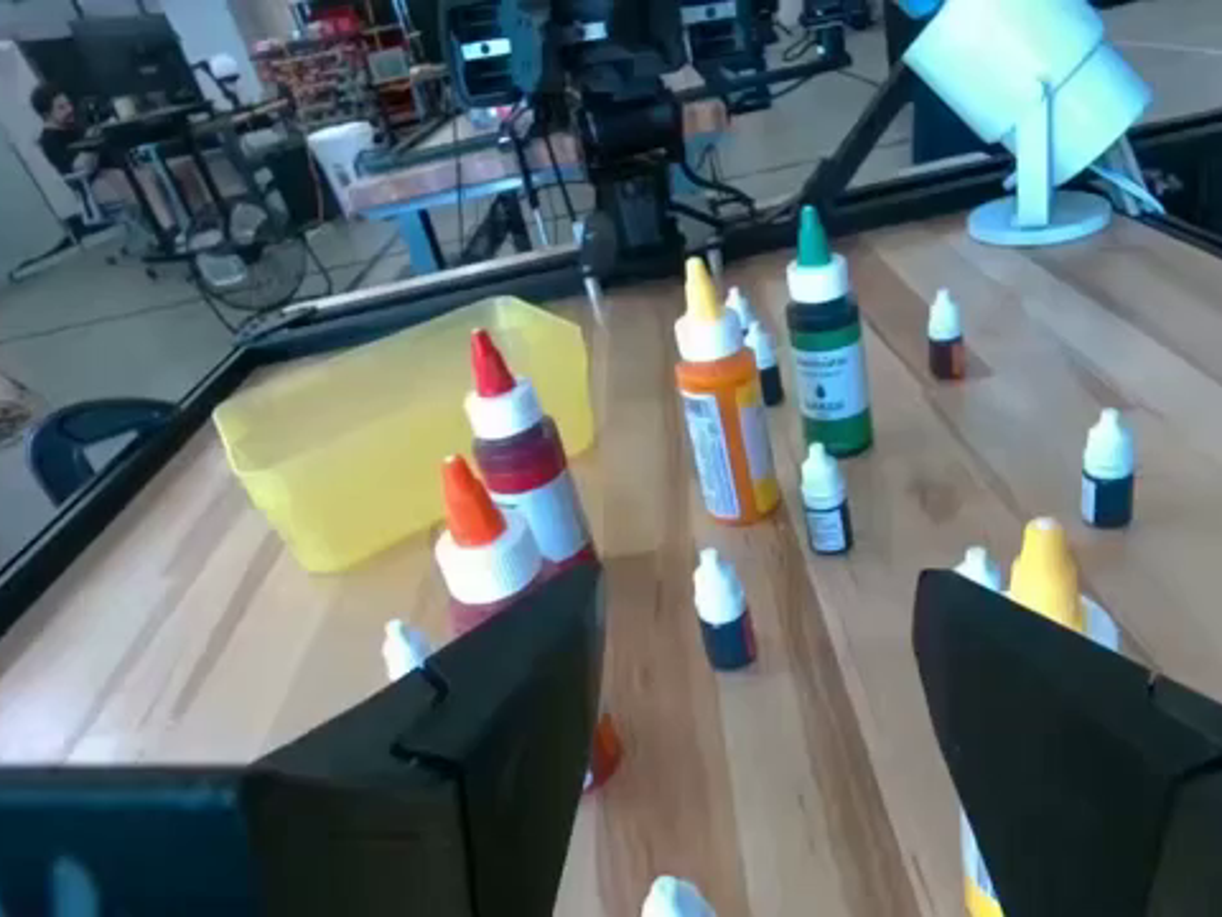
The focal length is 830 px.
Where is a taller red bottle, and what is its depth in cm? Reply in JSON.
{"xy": [523, 467], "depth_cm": 30.7}
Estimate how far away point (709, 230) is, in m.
0.745
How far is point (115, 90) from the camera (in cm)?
380.3
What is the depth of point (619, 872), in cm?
24.5
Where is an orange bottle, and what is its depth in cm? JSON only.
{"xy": [726, 421], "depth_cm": 35.5}
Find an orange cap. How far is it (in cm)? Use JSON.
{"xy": [477, 523], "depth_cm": 23.2}
